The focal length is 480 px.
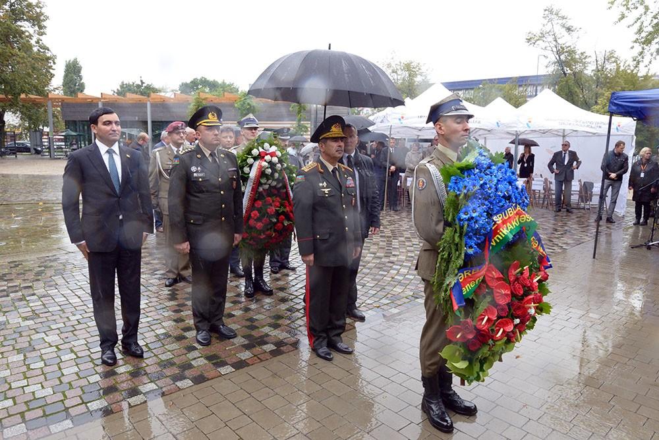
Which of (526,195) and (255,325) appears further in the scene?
(255,325)

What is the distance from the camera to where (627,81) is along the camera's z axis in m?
26.7

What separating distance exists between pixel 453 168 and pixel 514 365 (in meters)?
2.31

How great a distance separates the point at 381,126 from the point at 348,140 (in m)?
9.32

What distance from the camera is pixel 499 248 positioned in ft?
9.90

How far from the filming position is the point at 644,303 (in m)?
6.20

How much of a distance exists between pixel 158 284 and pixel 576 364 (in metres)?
5.01

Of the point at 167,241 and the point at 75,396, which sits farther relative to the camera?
the point at 167,241

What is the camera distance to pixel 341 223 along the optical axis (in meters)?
4.54

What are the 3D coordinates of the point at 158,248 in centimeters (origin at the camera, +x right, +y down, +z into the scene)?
(-299, 50, 847)

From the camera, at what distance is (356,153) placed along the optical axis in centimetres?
584

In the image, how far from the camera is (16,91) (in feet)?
112

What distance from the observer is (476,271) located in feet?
9.87

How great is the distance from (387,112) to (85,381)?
11.7 m

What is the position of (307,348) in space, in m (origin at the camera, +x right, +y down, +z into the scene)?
(-0.21, 1.24, 4.68)

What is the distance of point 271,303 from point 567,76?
2744cm

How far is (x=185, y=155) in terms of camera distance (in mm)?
4512

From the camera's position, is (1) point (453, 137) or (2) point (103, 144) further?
(2) point (103, 144)

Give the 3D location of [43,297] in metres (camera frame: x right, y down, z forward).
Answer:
(-3.42, 0.93, 5.80)

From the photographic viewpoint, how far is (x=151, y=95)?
3384 cm

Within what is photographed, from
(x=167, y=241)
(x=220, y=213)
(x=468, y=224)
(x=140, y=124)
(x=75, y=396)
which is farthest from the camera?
(x=140, y=124)

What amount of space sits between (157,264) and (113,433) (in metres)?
4.43

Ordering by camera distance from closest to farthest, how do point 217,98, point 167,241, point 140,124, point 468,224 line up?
point 468,224 → point 167,241 → point 217,98 → point 140,124
